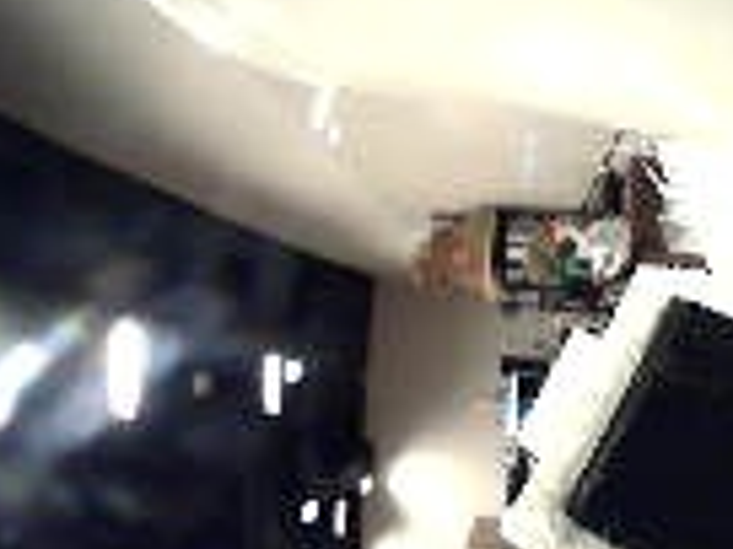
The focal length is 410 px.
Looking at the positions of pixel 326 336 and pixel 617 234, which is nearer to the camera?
pixel 617 234

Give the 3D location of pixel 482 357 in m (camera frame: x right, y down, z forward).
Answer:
(1.736, 1.309, 6.086)

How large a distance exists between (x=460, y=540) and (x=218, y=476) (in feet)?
12.23

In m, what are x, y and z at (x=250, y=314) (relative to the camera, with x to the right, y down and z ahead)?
(-1.267, 0.419, 4.592)

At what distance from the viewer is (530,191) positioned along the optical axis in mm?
1938

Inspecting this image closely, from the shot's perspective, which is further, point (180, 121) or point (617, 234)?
point (180, 121)

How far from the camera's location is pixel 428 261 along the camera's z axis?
8.466 feet

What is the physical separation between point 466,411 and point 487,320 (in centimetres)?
148.5

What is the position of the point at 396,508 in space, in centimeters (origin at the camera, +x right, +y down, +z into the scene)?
(23.6, 365.0, 595.5)

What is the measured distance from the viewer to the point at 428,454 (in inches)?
236.88

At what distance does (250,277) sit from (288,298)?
684 mm

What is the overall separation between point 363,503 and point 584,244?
20.395 feet

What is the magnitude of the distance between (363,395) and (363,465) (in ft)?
3.69

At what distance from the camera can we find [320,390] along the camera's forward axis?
5608mm

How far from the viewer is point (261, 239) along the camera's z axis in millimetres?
4794

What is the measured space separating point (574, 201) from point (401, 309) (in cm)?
513.6

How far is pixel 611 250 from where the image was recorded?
1318 mm

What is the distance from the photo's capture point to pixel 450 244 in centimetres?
251.9

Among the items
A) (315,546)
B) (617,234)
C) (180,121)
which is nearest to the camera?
(617,234)

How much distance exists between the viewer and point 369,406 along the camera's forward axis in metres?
6.69

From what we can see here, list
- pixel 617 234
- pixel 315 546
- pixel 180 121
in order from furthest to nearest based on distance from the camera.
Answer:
pixel 315 546
pixel 180 121
pixel 617 234

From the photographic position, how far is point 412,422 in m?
6.30
